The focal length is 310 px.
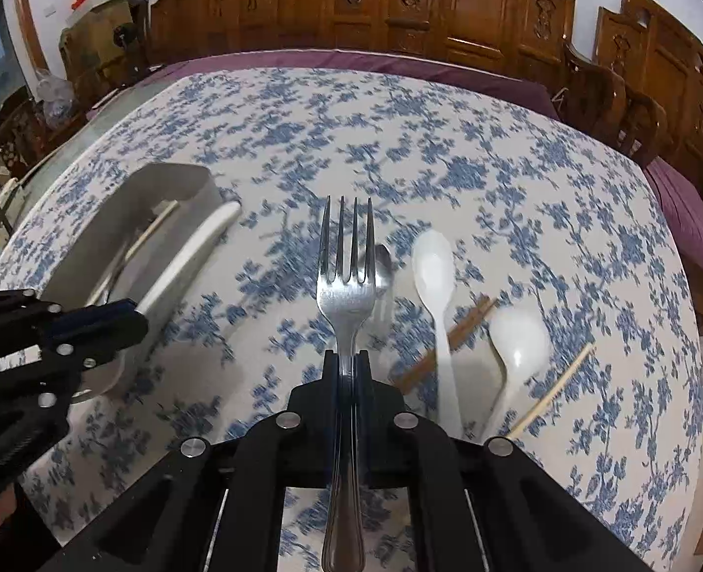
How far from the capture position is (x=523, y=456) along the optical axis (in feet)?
0.197

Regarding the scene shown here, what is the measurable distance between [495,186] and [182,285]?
31.6 centimetres

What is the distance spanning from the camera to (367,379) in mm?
100

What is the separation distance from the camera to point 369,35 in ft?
2.834

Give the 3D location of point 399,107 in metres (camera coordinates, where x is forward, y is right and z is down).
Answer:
(0.383, 0.070, -0.256)

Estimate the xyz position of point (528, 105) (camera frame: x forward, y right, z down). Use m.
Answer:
(0.656, 0.513, -0.517)

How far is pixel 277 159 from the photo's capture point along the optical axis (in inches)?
12.45

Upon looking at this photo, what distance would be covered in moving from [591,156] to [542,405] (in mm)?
424

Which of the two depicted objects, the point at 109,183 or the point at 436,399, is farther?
the point at 109,183

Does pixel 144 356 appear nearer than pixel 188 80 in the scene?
Yes

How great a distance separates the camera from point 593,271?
23.0 cm

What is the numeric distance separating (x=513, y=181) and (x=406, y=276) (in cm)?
18.9

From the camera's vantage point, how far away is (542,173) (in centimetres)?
30.6

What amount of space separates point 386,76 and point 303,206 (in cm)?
37.9

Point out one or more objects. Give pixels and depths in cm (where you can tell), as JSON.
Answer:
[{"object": "white fork", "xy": [205, 229]}, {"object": "tray", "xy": [168, 183], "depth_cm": 26.5}, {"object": "blue floral tablecloth", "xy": [496, 159], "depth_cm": 31.5}, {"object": "pale chopstick", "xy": [559, 385], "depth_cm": 17.4}, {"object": "metal fork", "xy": [346, 288], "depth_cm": 14.0}]

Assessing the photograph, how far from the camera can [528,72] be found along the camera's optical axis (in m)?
0.741

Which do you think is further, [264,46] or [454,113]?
[264,46]

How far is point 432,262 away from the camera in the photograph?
0.216 m
